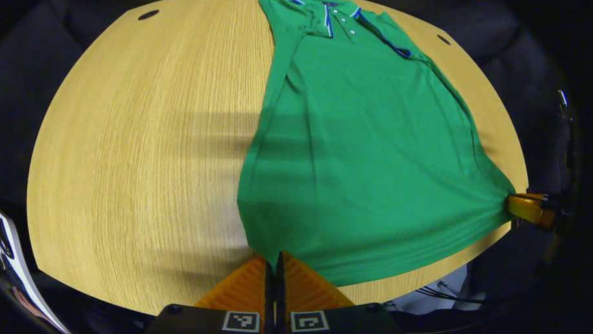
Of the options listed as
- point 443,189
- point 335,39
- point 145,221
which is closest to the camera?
point 145,221

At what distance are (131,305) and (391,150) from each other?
37.7cm

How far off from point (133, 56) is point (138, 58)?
0.062ft

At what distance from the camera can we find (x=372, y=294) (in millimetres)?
177

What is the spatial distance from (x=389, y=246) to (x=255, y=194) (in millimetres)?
152

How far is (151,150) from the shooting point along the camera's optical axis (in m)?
0.193

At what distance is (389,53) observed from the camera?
304mm

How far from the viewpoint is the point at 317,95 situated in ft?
0.778

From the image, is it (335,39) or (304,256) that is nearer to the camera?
(304,256)

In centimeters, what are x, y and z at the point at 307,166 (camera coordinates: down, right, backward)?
(-0.1, 1.1, -20.6)

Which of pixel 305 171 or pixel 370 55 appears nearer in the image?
pixel 305 171

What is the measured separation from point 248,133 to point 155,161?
0.111 meters

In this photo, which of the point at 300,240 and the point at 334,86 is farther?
the point at 334,86

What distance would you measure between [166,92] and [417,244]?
0.376 meters

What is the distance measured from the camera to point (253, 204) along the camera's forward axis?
186mm

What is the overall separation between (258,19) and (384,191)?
0.381m

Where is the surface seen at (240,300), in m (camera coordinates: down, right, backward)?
(0.077, -0.026, -0.082)

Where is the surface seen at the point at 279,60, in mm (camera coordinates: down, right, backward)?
(-164, -20, -247)

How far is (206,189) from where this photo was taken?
189 mm

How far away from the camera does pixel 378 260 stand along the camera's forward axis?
0.600 ft

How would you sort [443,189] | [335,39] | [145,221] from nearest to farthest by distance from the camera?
[145,221], [443,189], [335,39]

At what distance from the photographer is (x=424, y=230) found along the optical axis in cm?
19.9

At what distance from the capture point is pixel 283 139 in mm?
214
